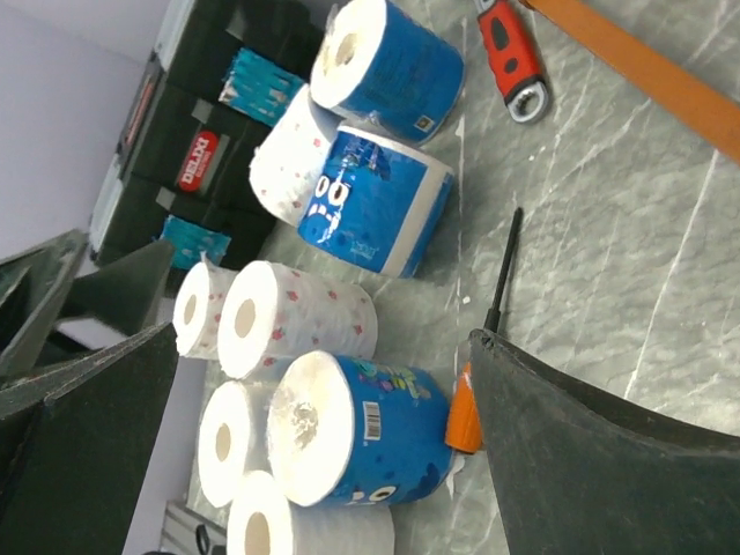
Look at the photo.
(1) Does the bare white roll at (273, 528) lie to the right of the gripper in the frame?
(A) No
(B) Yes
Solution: A
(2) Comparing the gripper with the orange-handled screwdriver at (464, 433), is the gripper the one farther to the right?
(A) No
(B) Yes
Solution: A
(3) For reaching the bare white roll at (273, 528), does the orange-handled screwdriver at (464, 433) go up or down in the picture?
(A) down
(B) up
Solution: A
